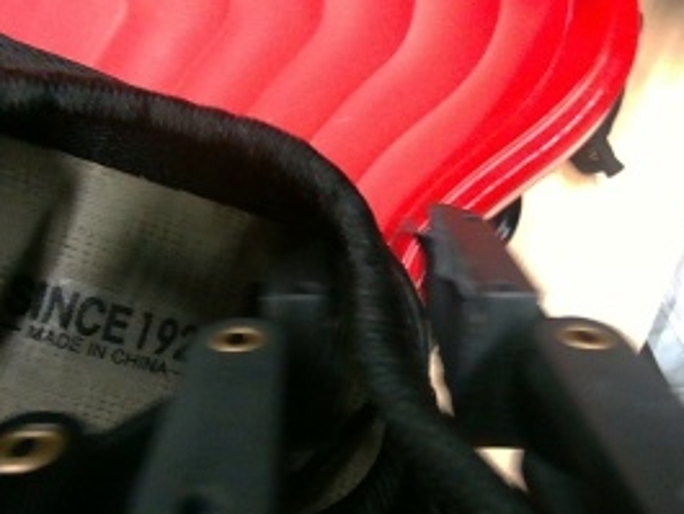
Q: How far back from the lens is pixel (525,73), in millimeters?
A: Around 176 mm.
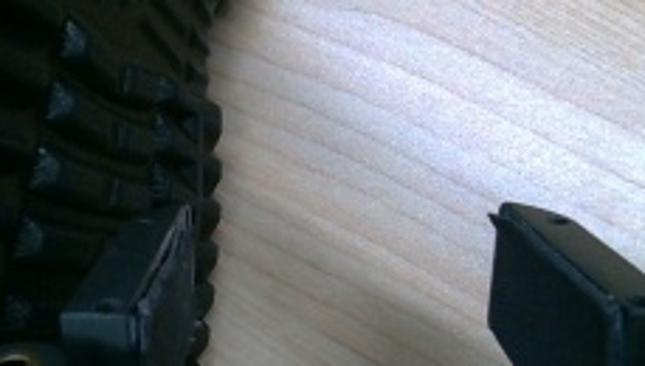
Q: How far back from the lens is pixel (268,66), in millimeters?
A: Around 155 mm.
